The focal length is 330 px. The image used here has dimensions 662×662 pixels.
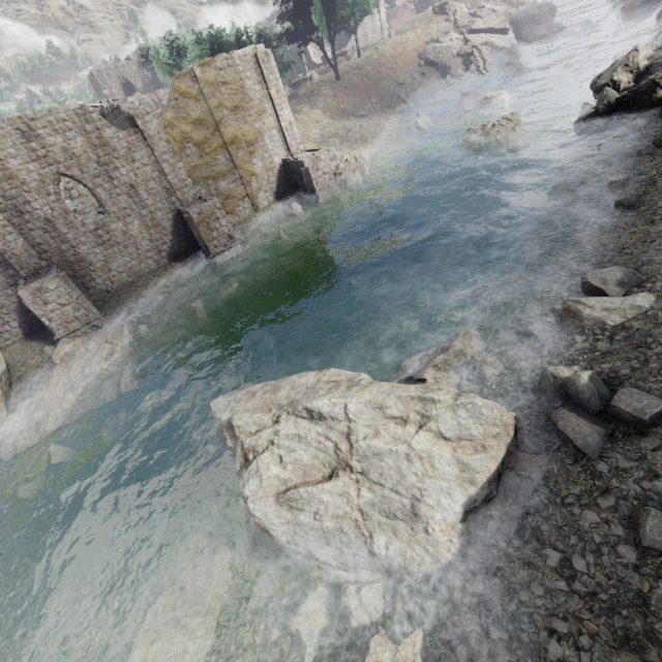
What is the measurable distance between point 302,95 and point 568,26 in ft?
139

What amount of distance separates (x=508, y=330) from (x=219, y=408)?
10.2m

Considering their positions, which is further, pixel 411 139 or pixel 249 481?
pixel 411 139

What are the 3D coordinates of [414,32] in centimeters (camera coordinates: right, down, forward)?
(1226, -4395, 4875)

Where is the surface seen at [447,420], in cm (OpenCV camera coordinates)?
(249, 192, 709)

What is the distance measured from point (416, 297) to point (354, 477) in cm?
998

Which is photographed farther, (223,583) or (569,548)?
(223,583)

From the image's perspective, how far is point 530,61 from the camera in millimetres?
40000

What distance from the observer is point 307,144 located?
3169cm

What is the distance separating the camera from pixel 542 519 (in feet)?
21.1

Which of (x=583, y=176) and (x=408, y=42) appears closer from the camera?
(x=583, y=176)

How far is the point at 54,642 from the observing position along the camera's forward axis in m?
9.16

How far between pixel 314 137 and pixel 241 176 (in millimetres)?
11849

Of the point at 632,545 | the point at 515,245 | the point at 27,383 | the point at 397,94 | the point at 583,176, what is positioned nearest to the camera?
the point at 632,545

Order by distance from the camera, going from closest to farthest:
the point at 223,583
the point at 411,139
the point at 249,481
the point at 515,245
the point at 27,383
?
the point at 249,481 → the point at 223,583 → the point at 515,245 → the point at 27,383 → the point at 411,139

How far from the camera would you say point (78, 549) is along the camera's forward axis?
1106cm

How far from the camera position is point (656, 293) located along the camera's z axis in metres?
8.78

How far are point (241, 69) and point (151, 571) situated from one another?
28202 millimetres

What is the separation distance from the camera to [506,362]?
9844 millimetres

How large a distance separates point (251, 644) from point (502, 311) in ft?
39.2

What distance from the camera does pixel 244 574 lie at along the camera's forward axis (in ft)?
29.1

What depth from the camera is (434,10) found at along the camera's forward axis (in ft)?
163

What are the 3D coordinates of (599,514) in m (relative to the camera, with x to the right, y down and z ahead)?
(4.88, 3.34, 6.02)
